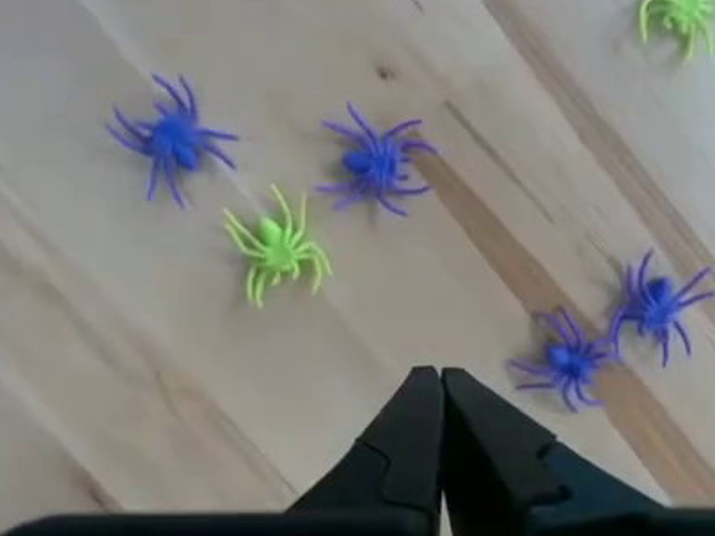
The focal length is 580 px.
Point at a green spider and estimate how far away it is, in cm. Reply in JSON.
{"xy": [682, 0], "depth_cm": 16.4}
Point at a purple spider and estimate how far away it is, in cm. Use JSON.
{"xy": [169, 139], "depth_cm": 16.0}
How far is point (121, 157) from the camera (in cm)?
16.1
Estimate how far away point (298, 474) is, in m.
0.177
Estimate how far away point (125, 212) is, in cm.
16.3
